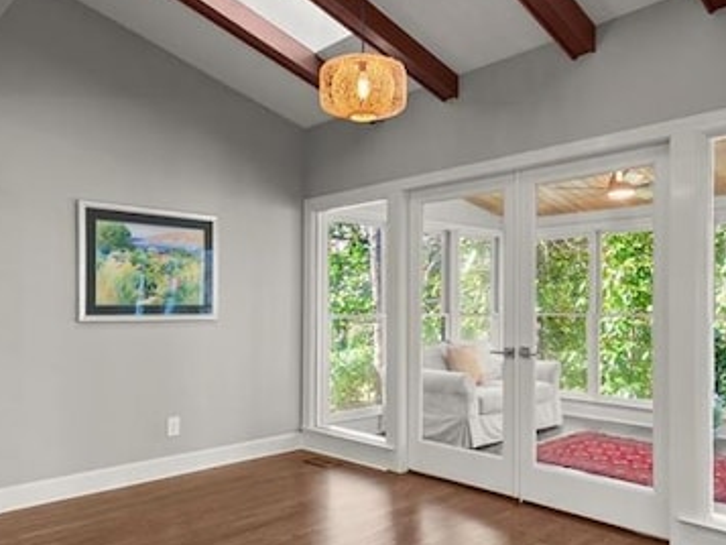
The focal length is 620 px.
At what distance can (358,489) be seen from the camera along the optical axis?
4.17m

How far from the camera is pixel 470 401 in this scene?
428 cm

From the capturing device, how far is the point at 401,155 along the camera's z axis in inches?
183

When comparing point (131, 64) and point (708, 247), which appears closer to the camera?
point (708, 247)

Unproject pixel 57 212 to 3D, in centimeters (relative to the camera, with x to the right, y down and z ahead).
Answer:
(-200, -39, 414)

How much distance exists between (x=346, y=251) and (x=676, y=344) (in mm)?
2838

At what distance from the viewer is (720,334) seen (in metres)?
4.45

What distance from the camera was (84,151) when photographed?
14.0 ft

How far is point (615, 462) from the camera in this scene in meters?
3.47

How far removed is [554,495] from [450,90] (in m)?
2.73

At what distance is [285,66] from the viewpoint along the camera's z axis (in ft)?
14.3

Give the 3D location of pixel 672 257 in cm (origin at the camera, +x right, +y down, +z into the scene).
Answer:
(160, -7, 317)

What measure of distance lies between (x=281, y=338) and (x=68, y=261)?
182 centimetres

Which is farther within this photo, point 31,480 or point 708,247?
point 31,480

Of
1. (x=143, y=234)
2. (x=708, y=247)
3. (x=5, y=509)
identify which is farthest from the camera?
(x=143, y=234)

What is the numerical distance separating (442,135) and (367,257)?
1237 millimetres

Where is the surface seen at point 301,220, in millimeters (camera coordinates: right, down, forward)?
(-530, -447, 5490)

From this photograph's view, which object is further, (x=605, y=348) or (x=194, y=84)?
(x=194, y=84)

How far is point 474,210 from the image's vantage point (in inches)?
169

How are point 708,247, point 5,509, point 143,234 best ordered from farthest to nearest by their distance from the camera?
point 143,234 → point 5,509 → point 708,247

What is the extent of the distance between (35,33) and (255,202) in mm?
1869

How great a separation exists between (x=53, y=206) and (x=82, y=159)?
0.38m

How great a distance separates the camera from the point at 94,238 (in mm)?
4261
